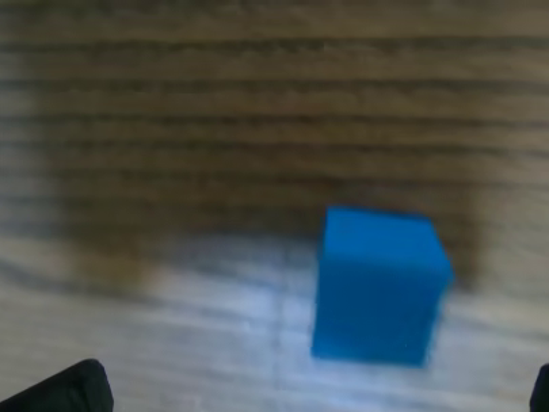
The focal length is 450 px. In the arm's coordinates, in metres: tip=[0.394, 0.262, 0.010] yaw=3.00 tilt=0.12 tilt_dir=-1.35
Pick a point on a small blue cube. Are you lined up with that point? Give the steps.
Small blue cube: pixel (376, 287)
Spot straight below the gripper: (324, 322)
Offset right in the picture ~ 0.012 m
Offset up in the picture ~ 0.025 m
Picture right, in the arm's axes = (cos(yaw), sin(yaw)) = (cos(3.00), sin(3.00)) = (-0.990, 0.141)
Picture up, in the arm's axes = (-sin(yaw), cos(yaw)) = (-0.141, -0.990)
Move = offset right * picture right + offset up * picture up = 0.012 * (-0.990, 0.141) + 0.025 * (-0.141, -0.990) = (-0.015, -0.023) m
Target = tip + move = (0.394, 0.262) + (-0.015, -0.023) = (0.379, 0.239) m
Length of the move = sqrt((-0.015)**2 + (-0.023)**2) = 0.027 m
Lined up (within 0.02 m)? 0.027 >= 0.02, so no
